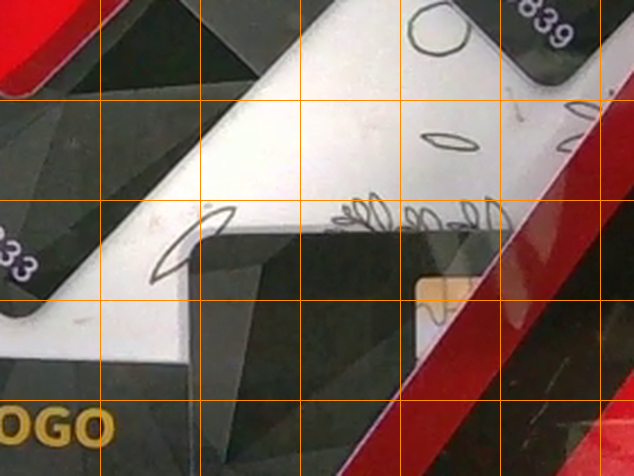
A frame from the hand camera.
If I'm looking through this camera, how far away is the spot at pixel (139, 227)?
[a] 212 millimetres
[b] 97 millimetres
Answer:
b
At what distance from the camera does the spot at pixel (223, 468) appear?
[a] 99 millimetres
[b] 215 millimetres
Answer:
a
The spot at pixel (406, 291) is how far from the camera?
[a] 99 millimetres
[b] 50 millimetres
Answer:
a
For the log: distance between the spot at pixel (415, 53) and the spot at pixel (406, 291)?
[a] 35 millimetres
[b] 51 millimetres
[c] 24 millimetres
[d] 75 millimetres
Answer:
c
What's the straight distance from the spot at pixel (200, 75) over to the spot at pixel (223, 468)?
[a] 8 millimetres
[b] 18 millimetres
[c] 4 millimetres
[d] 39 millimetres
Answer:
d
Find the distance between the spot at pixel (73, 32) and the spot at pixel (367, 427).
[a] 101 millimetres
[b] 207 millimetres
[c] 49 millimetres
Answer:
c
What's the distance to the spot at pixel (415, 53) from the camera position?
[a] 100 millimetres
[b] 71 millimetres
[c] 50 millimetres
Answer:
a
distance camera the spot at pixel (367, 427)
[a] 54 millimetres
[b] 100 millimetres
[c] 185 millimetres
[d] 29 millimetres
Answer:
b
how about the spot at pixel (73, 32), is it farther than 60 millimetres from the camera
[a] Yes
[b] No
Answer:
a
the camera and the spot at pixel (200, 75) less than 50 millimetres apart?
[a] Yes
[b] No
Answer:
b
